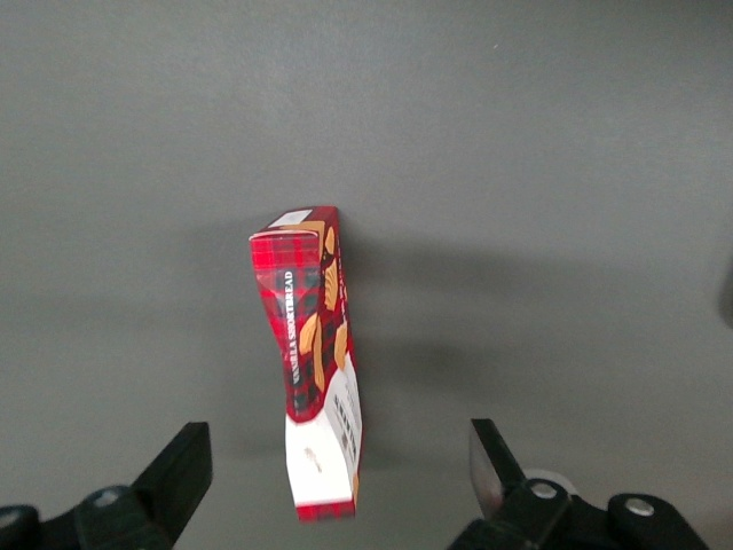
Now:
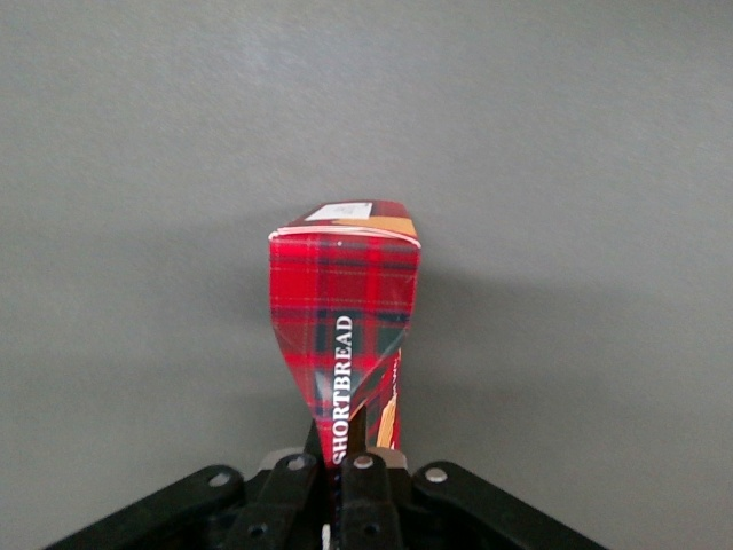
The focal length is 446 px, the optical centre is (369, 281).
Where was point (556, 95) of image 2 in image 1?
[463, 134]
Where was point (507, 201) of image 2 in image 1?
[434, 203]
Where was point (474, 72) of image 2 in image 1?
[409, 122]
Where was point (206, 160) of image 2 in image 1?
[244, 182]
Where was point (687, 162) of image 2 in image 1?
[554, 174]
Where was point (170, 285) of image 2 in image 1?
[224, 259]
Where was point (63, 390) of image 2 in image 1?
[162, 323]
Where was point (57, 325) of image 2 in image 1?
[158, 284]
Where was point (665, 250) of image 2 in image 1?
[543, 233]
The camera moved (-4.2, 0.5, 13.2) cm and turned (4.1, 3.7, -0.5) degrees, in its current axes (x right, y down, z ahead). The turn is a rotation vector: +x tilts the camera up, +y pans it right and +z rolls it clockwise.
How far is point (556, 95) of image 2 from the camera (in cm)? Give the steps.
In image 1: (463, 134)
Lens distortion: small
Corrected for the turn = (463, 134) rotated by (-4.1, -3.7, 0.5) degrees = (433, 171)
Parallax in x = 433 - 556 = -123 px
Pixels from centre = 433 - 369 = 64 px
Depth = (focal length * move right - pixels from centre * move ahead) / parallax = (446 * (-4.2) - 64 * 13.2) / (-123) = (-1873.2 - 844.8) / (-123) = -2718 / (-123) = 22.1 cm
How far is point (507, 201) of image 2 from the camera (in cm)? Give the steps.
In image 1: (434, 203)
Lens distortion: small
Corrected for the turn = (434, 203) rotated by (-4.1, -3.7, 0.5) degrees = (405, 236)
Parallax in x = 405 - 507 = -102 px
Pixels from centre = 405 - 369 = 36 px
Depth = (focal length * move right - pixels from centre * move ahead) / parallax = (446 * (-4.2) - 36 * 13.2) / (-102) = (-1873.2 - 475.2) / (-102) = -2348.4 / (-102) = 23.0 cm
